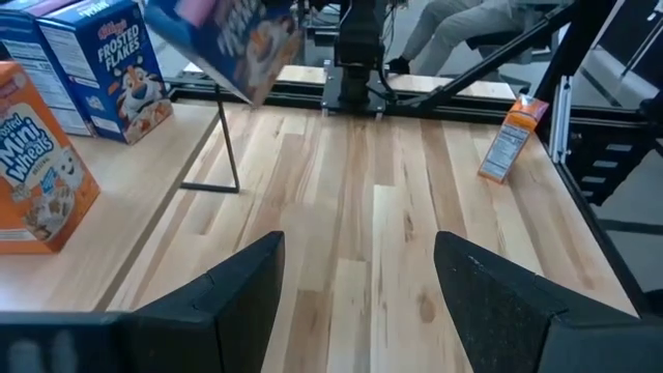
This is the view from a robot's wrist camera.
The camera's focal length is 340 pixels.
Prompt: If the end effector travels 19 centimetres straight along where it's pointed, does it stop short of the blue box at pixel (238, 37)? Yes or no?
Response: no

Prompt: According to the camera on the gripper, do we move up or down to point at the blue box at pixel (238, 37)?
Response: up

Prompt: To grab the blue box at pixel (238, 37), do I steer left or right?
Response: left

